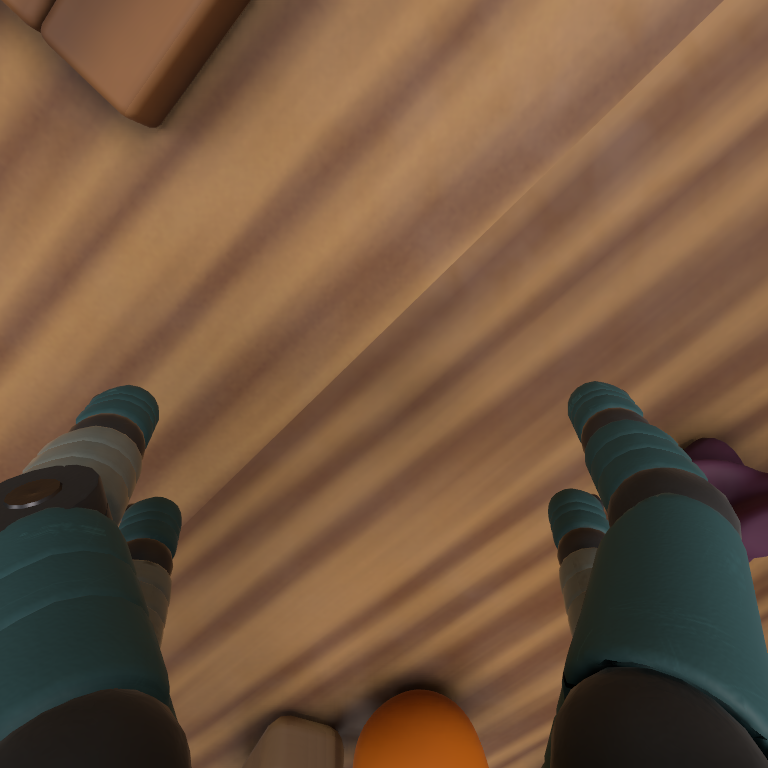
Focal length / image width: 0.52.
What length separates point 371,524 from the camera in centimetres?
24.0

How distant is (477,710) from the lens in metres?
0.308

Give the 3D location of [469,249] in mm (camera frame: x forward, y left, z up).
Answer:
(186, -39, 61)

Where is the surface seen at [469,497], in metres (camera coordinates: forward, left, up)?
(0.236, -0.049, -0.065)

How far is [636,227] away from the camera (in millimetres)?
186

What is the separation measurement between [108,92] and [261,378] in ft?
0.394

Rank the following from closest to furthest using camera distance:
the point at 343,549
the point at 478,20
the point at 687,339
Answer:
the point at 478,20
the point at 687,339
the point at 343,549

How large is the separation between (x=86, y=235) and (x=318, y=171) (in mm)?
104

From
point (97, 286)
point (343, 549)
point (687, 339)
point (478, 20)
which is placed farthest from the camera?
point (343, 549)

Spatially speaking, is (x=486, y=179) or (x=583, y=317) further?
(x=583, y=317)

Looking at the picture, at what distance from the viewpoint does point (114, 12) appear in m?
0.132

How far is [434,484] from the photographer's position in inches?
9.13

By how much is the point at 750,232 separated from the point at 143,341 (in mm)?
285

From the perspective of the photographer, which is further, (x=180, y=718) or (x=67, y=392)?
(x=180, y=718)

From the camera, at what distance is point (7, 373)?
0.198 m

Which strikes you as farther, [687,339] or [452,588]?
[452,588]

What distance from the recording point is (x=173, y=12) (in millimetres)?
132

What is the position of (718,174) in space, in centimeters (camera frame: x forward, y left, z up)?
(17.9, -14.5, 9.1)

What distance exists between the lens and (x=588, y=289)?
0.640 feet

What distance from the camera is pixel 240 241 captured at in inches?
7.12

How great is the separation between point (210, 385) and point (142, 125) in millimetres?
111

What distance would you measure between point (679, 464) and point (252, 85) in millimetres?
188

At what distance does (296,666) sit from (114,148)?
314mm
